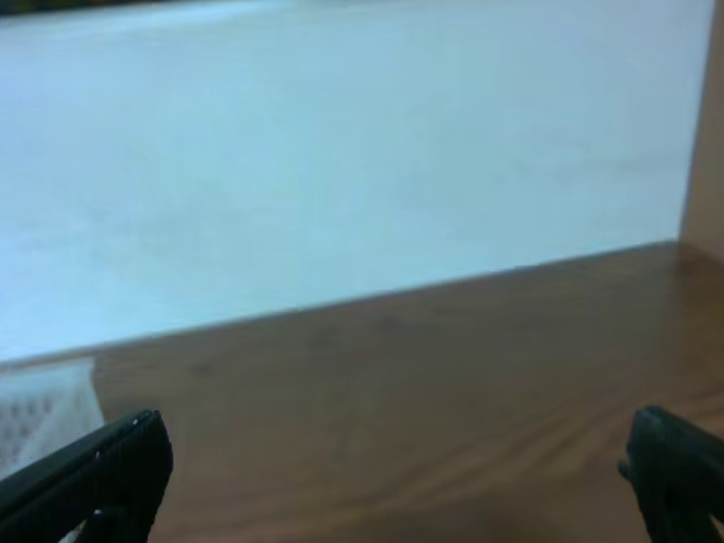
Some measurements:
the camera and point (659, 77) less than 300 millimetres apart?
No.
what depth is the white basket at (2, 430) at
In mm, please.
427 millimetres.
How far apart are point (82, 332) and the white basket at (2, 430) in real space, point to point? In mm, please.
210 millimetres.
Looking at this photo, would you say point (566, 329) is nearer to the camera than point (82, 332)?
Yes.
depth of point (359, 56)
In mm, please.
548 millimetres.
